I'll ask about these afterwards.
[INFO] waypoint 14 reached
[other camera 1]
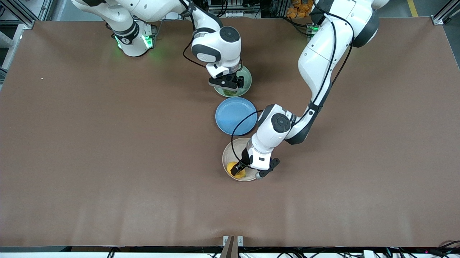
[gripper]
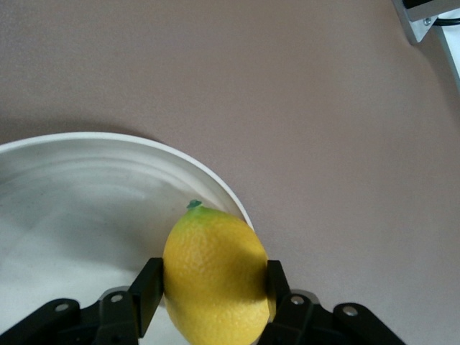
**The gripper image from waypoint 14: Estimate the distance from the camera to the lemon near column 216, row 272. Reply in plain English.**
Estimated at 5.3 inches.

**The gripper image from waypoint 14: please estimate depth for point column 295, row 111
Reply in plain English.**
Approximately 8.1 inches.

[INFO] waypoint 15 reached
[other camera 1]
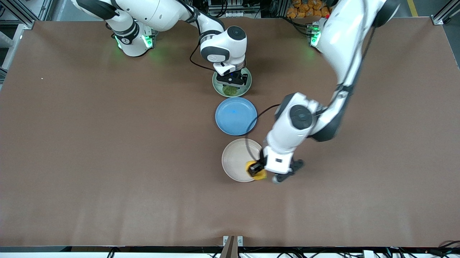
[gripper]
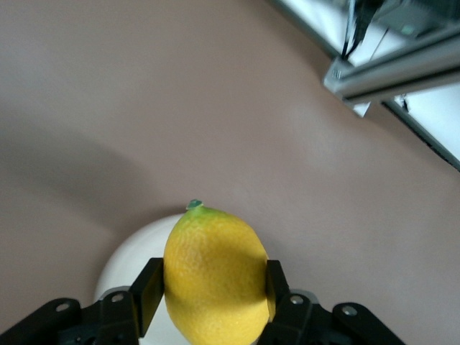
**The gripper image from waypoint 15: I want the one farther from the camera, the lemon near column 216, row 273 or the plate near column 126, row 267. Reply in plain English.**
The plate is the more distant one.

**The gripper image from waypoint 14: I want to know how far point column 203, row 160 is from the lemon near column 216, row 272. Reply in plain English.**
It comes to 2.9 inches.

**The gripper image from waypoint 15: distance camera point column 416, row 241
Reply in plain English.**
Maybe 17.3 inches.

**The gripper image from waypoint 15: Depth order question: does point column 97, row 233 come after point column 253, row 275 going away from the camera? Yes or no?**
yes

